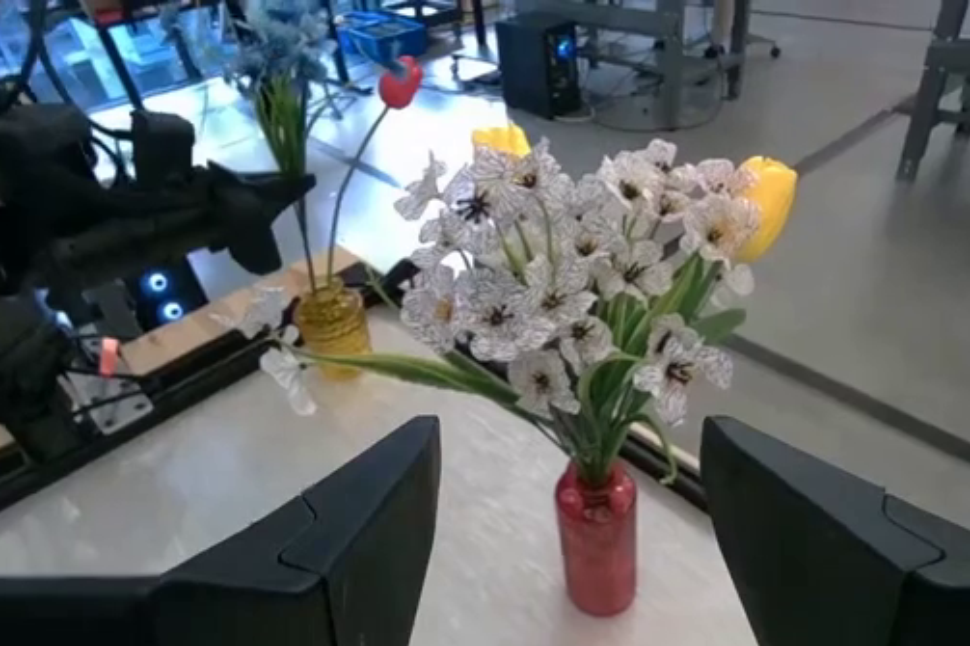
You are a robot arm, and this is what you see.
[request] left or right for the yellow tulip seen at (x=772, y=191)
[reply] right
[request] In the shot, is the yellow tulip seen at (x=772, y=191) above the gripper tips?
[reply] yes
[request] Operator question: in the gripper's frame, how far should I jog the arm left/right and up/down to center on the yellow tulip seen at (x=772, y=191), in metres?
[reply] right by 0.092 m, then up by 0.022 m
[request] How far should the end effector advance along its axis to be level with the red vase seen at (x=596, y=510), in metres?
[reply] 0.228 m
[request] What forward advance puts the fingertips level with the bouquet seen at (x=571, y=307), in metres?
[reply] 0.134 m
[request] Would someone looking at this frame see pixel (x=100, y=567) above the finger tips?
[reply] no
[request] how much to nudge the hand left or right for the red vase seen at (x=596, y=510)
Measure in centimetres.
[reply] right by 3.1 cm
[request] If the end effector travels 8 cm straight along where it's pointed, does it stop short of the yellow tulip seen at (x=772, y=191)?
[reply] yes
